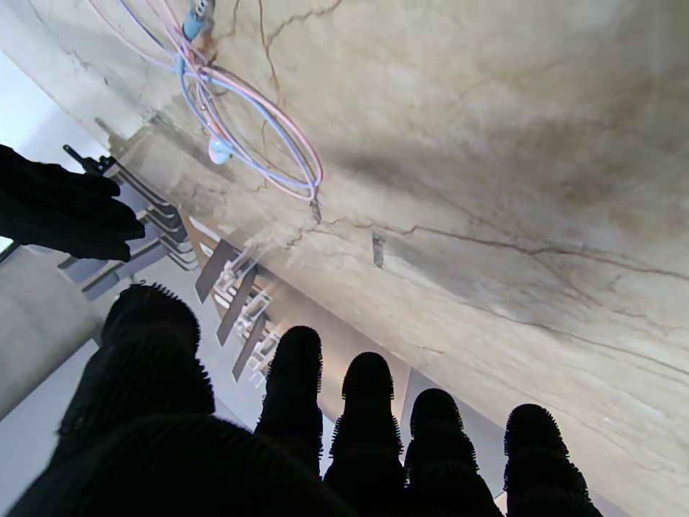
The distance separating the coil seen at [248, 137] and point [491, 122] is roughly 17.9 centimetres.
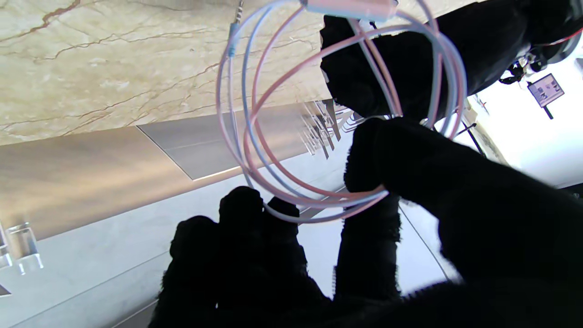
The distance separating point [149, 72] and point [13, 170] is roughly 23.2 centimetres.
